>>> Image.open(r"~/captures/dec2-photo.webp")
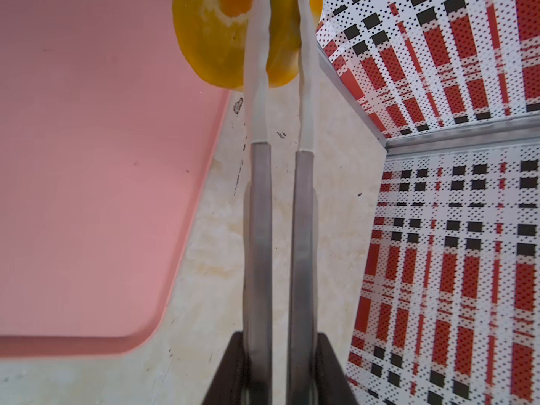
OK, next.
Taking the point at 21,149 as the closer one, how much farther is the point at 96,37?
28 mm
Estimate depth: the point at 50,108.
192 mm
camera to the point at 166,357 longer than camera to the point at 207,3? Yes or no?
Yes
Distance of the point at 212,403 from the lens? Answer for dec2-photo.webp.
63 mm
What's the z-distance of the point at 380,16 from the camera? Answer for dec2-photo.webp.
383 mm
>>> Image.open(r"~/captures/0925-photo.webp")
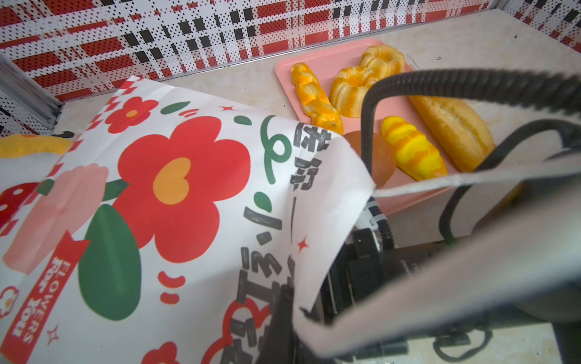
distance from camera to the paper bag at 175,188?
129 mm
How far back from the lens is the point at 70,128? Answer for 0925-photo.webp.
389 mm
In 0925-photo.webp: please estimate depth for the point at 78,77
437 mm
